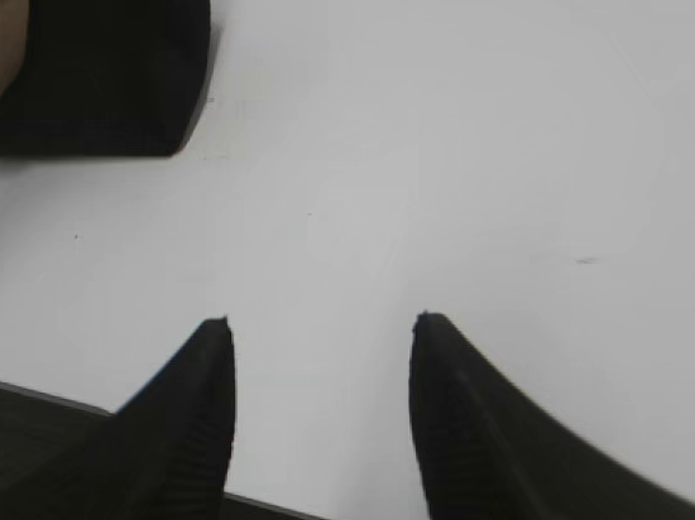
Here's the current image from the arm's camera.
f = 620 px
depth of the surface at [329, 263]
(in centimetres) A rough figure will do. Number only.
36
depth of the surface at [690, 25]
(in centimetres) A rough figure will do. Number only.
45
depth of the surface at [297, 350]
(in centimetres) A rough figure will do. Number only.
34
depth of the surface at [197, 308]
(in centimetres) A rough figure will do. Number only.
35
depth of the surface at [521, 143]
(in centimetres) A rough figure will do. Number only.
40
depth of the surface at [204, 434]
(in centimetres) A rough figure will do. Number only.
9
